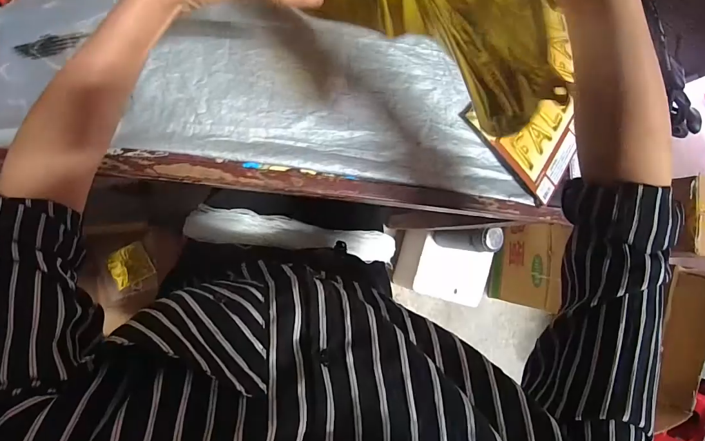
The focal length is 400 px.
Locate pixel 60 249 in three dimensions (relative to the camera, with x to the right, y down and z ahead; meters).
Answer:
(-0.206, 0.023, 0.228)

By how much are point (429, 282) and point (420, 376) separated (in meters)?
0.861

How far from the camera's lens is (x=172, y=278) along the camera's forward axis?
537 mm

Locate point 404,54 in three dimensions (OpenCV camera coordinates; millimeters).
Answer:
(77, -212, 486)

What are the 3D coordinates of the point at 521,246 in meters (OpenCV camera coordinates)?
(0.537, 0.082, 1.167)

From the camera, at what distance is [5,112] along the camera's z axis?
13.29 inches

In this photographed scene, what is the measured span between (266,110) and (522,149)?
0.341m

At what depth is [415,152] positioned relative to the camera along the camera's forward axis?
1.570 feet

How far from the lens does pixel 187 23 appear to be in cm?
41.8

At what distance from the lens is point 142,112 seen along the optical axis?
0.401 meters

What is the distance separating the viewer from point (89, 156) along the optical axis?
9.86 inches

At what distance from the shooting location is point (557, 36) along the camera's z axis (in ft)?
0.657

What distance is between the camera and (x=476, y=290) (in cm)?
112.1

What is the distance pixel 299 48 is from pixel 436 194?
0.243 meters

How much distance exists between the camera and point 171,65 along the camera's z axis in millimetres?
411
